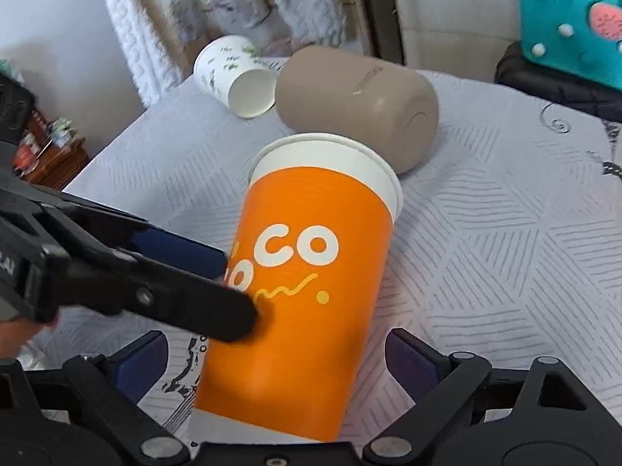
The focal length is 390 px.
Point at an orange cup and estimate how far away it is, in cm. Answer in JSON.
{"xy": [323, 203], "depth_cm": 15.4}
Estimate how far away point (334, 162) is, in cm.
15.4
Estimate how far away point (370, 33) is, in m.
0.704
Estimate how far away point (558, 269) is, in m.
0.178
